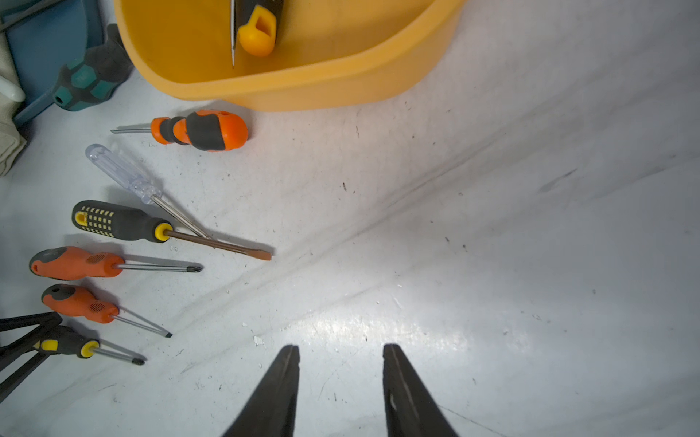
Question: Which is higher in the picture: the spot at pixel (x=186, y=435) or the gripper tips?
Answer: the gripper tips

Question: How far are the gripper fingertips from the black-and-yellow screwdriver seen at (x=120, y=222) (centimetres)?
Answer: 21.0 cm

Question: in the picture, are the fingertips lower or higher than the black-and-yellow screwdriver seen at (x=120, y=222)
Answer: lower

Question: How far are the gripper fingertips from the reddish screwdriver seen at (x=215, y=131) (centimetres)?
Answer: 14.2 cm

